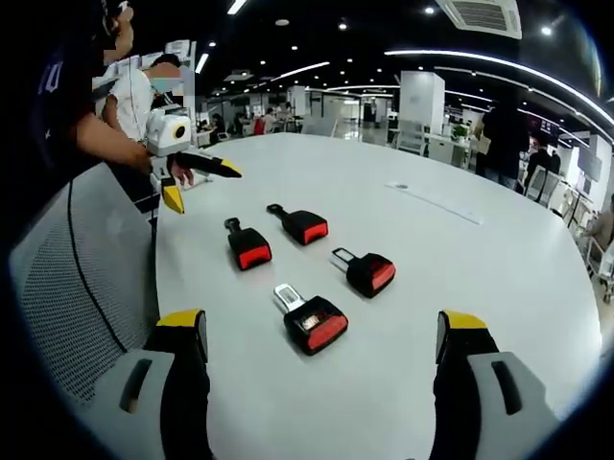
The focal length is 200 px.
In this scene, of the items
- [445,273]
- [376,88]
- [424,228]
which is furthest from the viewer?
[376,88]

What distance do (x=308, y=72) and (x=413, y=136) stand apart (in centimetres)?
453.7

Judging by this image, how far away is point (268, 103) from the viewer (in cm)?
600.7

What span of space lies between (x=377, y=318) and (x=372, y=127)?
556.4 cm

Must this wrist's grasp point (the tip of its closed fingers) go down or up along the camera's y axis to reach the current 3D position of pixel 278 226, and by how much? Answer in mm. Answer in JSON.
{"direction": "up", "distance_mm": 68}

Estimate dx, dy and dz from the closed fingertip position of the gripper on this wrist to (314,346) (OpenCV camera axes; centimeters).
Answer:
(-0.4, 4.9, 4.5)

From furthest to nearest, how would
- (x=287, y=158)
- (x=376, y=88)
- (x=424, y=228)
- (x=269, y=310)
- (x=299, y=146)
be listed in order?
(x=376, y=88) → (x=299, y=146) → (x=287, y=158) → (x=424, y=228) → (x=269, y=310)

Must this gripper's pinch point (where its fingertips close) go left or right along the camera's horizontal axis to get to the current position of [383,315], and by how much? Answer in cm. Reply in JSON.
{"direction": "right", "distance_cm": 7.7}

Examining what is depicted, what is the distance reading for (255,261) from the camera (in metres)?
0.280

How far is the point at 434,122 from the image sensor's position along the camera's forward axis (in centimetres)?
360.2

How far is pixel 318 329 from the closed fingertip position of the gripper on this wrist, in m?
0.056

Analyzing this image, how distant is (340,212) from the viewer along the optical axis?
440 millimetres

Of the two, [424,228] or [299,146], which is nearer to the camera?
[424,228]

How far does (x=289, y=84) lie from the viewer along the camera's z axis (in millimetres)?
5861

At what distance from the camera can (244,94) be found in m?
5.480

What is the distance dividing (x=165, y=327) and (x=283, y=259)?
9.14 inches

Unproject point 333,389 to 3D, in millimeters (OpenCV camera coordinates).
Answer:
(17, 144, 142)

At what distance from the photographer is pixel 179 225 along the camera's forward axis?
1.251ft

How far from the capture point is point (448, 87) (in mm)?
3989

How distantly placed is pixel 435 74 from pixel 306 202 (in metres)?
5.172

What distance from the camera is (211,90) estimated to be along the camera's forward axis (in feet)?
15.830

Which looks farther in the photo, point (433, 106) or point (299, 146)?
point (433, 106)

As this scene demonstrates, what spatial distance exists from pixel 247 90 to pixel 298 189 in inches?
278.89

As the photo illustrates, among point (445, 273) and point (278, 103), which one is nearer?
point (445, 273)

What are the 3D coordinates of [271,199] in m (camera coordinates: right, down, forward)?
(-0.105, -0.073, 0.485)

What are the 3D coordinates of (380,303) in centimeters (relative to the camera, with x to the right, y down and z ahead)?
(8.2, 9.1, 23.1)

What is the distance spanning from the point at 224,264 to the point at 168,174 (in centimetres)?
17.8
